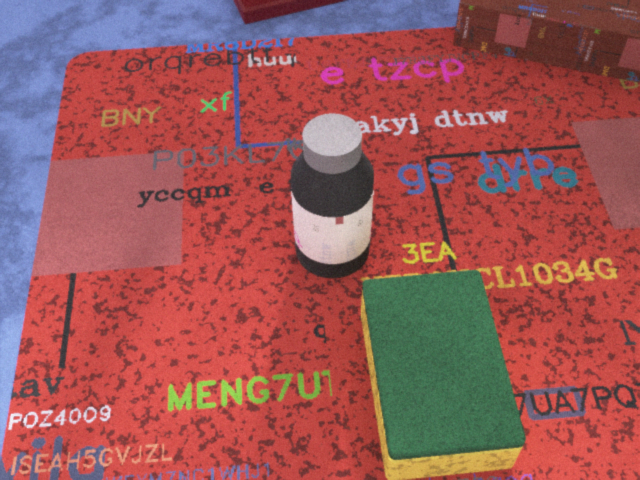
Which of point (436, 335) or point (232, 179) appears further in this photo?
point (232, 179)

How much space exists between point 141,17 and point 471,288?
1.177 ft

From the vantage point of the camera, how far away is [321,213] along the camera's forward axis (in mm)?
404

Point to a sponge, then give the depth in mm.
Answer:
(438, 376), 375 mm

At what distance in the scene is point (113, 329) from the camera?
1.418 feet

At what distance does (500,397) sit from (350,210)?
4.74 inches

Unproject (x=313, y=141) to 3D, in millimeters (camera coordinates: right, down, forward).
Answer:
(-3, -49, 385)

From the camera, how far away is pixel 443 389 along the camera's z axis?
0.37m

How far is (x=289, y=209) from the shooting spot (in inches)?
19.02

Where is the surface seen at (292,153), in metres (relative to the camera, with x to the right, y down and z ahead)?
(-0.018, -0.058, 0.512)

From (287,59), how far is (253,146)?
91 millimetres

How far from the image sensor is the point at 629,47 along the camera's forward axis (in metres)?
0.53

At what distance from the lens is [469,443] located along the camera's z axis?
0.35 metres

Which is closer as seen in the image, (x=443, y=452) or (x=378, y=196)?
(x=443, y=452)

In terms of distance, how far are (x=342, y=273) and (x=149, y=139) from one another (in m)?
0.17

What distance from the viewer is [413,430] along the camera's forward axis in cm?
35.8

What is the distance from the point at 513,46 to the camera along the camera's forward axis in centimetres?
55.9
